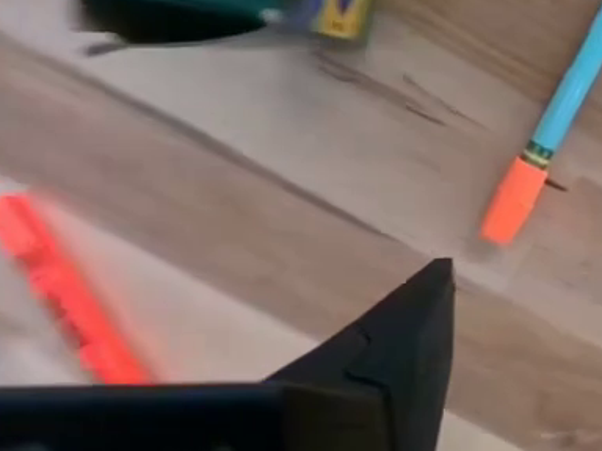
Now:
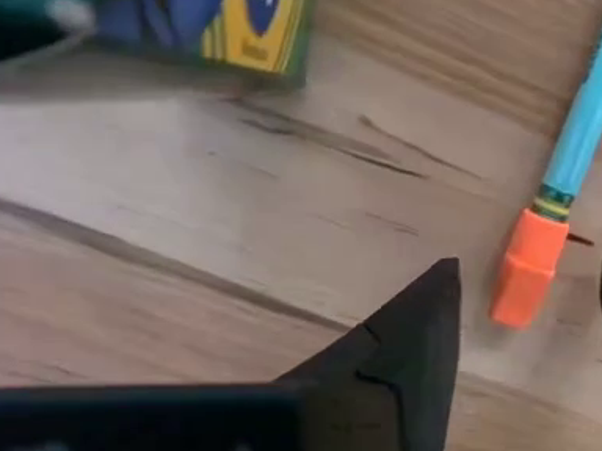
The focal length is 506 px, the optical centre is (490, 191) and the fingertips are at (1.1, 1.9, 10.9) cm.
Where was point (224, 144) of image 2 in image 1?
[307, 86]
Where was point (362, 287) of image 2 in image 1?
[391, 200]
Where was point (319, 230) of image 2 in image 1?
[365, 156]
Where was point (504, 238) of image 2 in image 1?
[498, 176]
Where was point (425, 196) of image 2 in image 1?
[445, 139]
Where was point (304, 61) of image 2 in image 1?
[368, 32]
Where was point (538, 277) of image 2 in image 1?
[520, 208]
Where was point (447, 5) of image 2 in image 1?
out of view
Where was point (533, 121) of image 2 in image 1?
[530, 91]
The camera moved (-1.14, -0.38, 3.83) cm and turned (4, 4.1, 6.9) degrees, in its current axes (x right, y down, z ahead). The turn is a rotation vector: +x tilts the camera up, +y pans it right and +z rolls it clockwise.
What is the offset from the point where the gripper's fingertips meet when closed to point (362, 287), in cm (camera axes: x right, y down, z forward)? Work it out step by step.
Same point in image 1: (391, 200)
Lens distortion: small
Corrected for the turn = (391, 200) rotated by (-4, -4.1, -6.9) degrees = (356, 250)
Parallax in y = 250 - 287 = -37 px
Pixels from centre = 250 - 191 = 59 px
Depth = (focal length * move down - pixels from centre * move ahead) / parallax = (506 * (-0.38) - 59 * 3.83) / (-37) = (-192.28 - 225.97) / (-37) = -418.25 / (-37) = 11.3 cm
Right of the camera = (x - centre x) * depth / focal length = (362 - 490) * 11.3 / 506 = -2.9 cm
Down from the camera = (y - centre y) * depth / focal length = (287 - 191) * 11.3 / 506 = 2.1 cm
From the fingertips = (right, down, depth) - fingertips = (-2.9, 2.1, 11.3) - (1.1, 1.9, 10.9) = (-4.0, 0.2, 0.4) cm
If I closed now, would that point be between the fingertips? maybe
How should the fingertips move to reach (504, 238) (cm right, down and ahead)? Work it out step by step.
Same point in image 1: (498, 176)
Lens distortion: small
Corrected for the turn = (498, 176) rotated by (-4, -4.1, -6.9) degrees = (462, 213)
Parallax in x = 462 - 504 = -42 px
Pixels from centre = 462 - 490 = -28 px
Depth = (focal length * move right - pixels from centre * move ahead) / parallax = (506 * (-1.14) - (-28) * 3.83) / (-42) = (-576.84 - (-107.24)) / (-42) = -469.6 / (-42) = 11.2 cm
Right of the camera = (x - centre x) * depth / focal length = (504 - 490) * 11.2 / 506 = 0.3 cm
Down from the camera = (y - centre y) * depth / focal length = (238 - 191) * 11.2 / 506 = 1.0 cm
From the fingertips = (right, down, depth) - fingertips = (0.3, 1.0, 11.2) - (1.1, 1.9, 10.9) = (-0.8, -0.9, 0.3) cm
If I closed now, would that point be between the fingertips? maybe
